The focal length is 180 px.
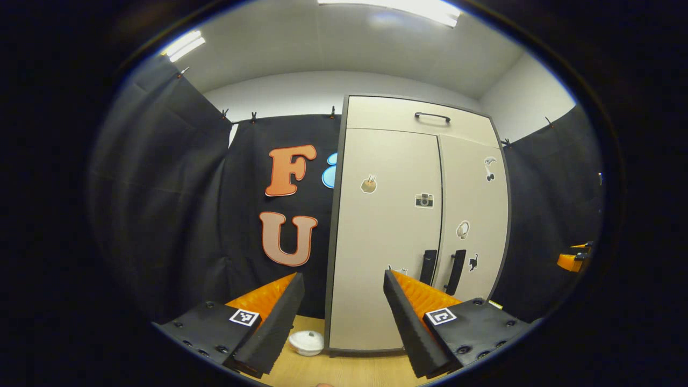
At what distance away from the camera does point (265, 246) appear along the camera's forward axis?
822mm

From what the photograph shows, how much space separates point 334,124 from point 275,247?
2.841ft

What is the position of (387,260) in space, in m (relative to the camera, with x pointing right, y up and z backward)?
(0.106, -0.175, -0.375)

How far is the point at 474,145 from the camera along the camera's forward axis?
15.86 inches

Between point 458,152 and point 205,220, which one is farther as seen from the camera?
point 205,220

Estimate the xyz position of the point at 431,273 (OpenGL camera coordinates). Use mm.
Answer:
(216, -215, -341)

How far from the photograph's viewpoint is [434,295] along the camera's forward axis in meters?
0.087

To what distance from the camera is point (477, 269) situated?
33.3 centimetres

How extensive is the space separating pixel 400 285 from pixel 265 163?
974mm

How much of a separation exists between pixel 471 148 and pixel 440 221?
0.918 feet

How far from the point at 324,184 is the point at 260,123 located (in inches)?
26.76

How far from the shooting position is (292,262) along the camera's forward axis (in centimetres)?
81.0

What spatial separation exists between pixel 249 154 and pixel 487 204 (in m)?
1.174

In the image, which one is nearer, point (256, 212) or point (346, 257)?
point (346, 257)

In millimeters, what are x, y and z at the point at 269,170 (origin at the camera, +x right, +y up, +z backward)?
(-417, 165, -893)

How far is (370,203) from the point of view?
0.404m

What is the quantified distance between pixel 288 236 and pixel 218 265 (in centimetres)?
47.2

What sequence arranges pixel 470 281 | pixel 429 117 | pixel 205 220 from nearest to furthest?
pixel 470 281 → pixel 429 117 → pixel 205 220

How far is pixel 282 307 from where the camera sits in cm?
8.3

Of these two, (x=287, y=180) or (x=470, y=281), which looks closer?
(x=470, y=281)

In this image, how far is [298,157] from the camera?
0.904 m

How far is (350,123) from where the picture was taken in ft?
1.492

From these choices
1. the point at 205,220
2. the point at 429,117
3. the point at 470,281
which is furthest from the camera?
the point at 205,220
